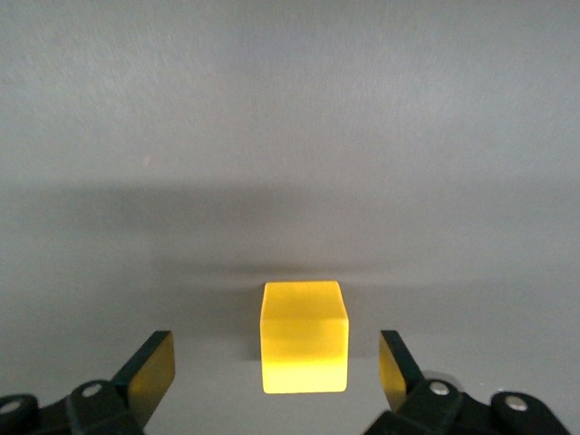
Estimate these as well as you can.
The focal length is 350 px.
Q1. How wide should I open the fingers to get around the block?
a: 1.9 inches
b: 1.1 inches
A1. a

